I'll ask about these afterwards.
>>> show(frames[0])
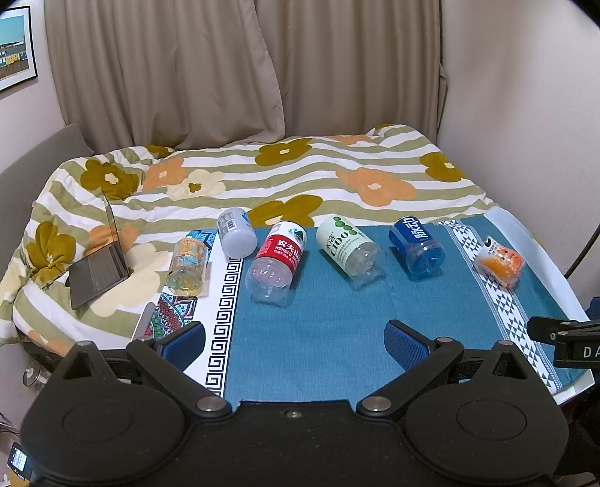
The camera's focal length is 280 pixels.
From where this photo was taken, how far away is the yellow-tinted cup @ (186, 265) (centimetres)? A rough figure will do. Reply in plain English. Looking through the camera, the yellow-tinted cup @ (186, 265) is about 37 cm away.
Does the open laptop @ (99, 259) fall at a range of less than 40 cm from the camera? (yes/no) No
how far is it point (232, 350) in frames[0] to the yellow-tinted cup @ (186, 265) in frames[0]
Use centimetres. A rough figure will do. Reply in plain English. Taking depth into account, point (232, 350) in frames[0] and the yellow-tinted cup @ (186, 265) in frames[0] are 14 cm apart.
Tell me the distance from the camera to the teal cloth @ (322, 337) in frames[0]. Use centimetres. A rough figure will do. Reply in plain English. The z-distance from the camera to the teal cloth @ (322, 337) in frames[0] is 32 cm.
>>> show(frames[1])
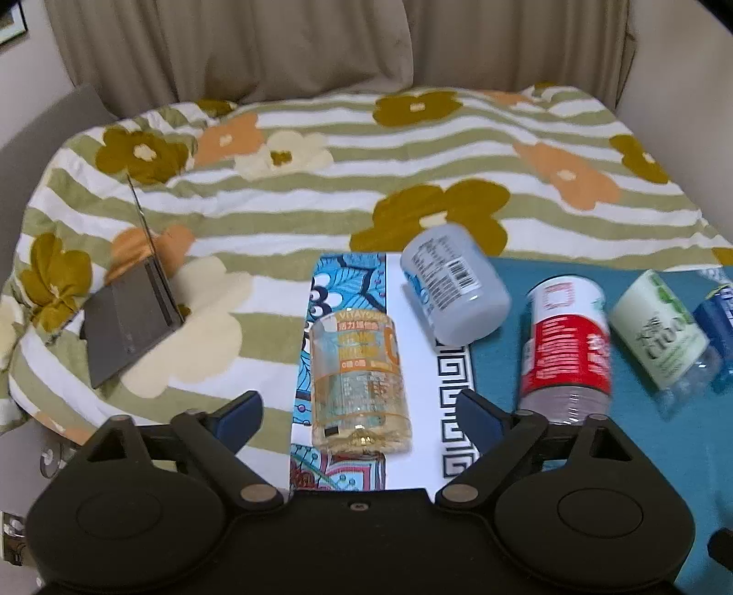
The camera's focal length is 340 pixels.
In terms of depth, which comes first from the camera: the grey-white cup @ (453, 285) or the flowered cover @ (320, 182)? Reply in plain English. Of the grey-white cup @ (453, 285) and the flowered cover @ (320, 182), the lower depth value goes to the grey-white cup.
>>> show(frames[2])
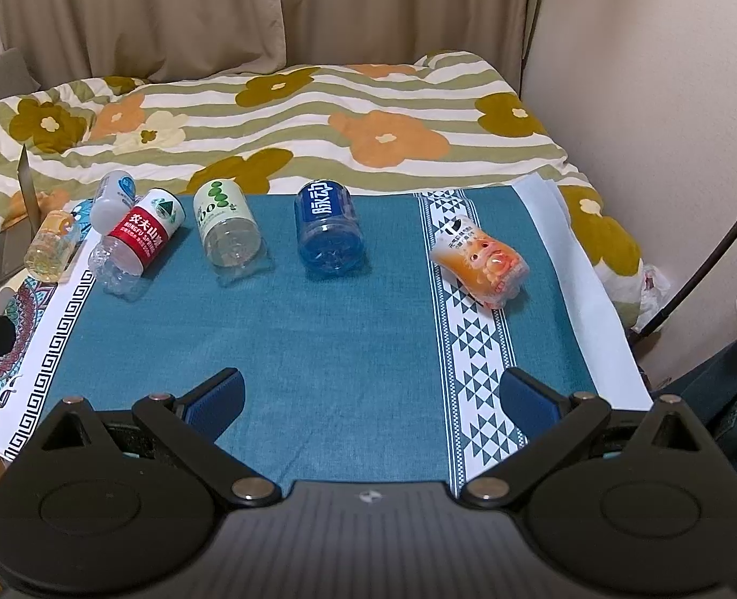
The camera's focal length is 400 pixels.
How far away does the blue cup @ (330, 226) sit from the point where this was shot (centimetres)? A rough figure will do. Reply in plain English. The picture puts the blue cup @ (330, 226) at a depth of 30 cm.
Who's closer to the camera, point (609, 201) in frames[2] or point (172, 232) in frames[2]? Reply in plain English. Checking point (609, 201) in frames[2] against point (172, 232) in frames[2], the one with less depth is point (172, 232) in frames[2].
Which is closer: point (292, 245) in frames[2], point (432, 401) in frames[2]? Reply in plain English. In the depth comparison of point (292, 245) in frames[2] and point (432, 401) in frames[2], the closer one is point (432, 401) in frames[2].
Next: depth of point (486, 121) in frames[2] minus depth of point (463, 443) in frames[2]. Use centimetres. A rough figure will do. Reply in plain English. Behind point (463, 443) in frames[2], at a greater camera distance, sits point (486, 121) in frames[2], by 60 cm.
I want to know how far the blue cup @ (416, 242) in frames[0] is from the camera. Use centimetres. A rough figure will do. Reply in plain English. The depth of the blue cup @ (416, 242) in frames[0] is 34 cm.
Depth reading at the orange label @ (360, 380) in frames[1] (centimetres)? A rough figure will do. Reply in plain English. From where the picture was taken, the orange label @ (360, 380) in frames[1] is about 18 cm away.
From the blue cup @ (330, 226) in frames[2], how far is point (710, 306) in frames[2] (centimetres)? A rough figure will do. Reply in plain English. As the crow flies, the blue cup @ (330, 226) in frames[2] to point (710, 306) in frames[2] is 79 cm.
